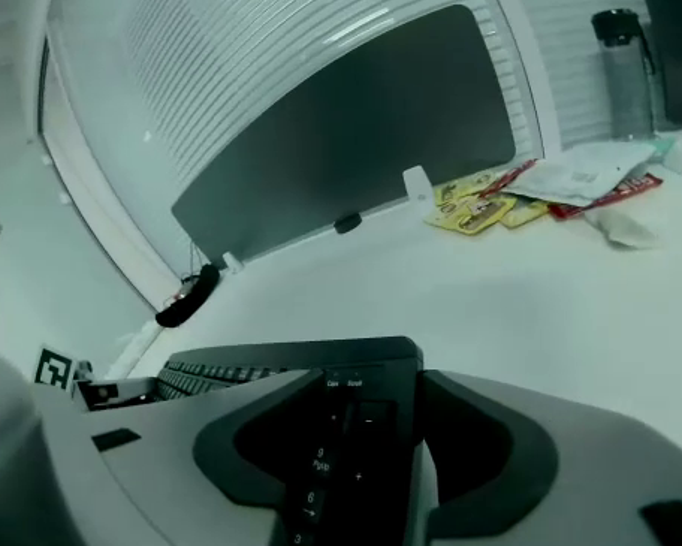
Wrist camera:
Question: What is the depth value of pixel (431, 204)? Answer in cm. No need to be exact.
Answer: Looks like 31 centimeters.

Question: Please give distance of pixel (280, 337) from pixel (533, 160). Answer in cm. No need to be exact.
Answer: 43 centimeters or so.

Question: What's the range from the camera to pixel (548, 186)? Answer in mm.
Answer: Somewhere near 174 millimeters.

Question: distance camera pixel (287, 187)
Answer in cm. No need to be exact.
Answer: Roughly 41 centimeters.

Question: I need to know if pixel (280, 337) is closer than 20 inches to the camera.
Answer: yes

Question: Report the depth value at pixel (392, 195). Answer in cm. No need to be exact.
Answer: About 36 centimeters from the camera.

